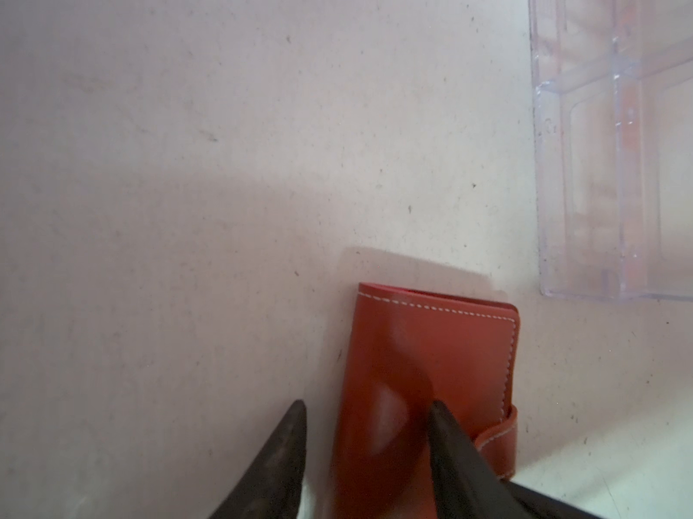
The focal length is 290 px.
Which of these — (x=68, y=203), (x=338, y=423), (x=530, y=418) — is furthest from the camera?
(x=530, y=418)

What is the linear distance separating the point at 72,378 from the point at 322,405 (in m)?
0.068

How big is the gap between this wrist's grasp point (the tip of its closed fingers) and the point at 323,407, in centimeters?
1.6

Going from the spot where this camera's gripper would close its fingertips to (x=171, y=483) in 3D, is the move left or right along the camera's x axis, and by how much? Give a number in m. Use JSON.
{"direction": "left", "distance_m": 0.056}

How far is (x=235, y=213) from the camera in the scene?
0.091 meters

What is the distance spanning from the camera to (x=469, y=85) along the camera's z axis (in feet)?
0.394

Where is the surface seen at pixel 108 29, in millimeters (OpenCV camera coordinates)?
(-61, -56, 79)

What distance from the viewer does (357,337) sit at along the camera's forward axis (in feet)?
0.321

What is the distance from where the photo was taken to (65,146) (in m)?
0.077

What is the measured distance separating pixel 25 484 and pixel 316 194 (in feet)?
0.331

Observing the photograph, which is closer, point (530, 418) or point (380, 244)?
point (380, 244)

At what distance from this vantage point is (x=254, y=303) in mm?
94

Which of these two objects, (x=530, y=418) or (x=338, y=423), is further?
(x=530, y=418)

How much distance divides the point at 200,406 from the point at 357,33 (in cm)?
12.5

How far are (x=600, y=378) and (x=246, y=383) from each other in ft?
0.629

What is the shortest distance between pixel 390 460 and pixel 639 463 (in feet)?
0.663

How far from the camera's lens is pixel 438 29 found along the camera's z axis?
0.114 m

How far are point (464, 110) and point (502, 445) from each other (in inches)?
4.97

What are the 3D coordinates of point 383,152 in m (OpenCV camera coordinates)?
(0.014, -0.037, 0.106)

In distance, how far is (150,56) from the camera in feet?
0.270

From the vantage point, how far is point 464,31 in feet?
0.389

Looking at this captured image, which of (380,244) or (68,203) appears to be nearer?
(68,203)

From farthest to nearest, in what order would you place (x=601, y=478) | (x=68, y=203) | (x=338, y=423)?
1. (x=601, y=478)
2. (x=338, y=423)
3. (x=68, y=203)

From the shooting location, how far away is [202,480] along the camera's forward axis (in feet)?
0.296

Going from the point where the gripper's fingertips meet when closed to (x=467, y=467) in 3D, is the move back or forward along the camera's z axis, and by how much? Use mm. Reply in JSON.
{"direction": "back", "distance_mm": 29}

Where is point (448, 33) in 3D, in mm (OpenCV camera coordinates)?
(42, -87, 116)

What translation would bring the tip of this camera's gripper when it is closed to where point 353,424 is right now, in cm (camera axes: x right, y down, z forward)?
(-0.4, 0.2, 0.1)
